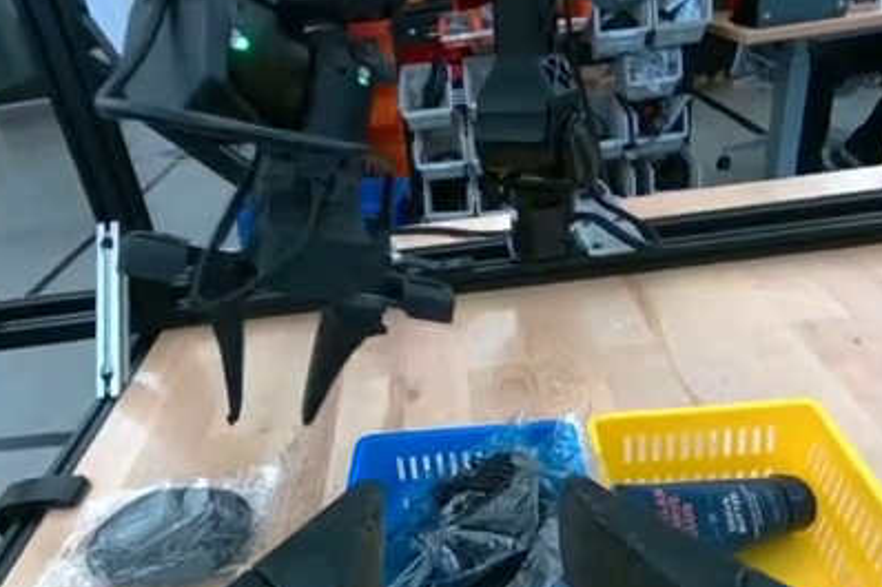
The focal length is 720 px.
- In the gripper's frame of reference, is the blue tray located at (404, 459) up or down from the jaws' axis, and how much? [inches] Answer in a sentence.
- The gripper should go 5 inches down.
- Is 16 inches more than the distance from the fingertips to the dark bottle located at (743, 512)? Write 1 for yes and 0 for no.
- 1
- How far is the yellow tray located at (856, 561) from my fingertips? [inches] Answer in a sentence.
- That's about 11 inches.
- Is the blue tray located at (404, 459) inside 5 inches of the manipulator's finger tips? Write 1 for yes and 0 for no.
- 0
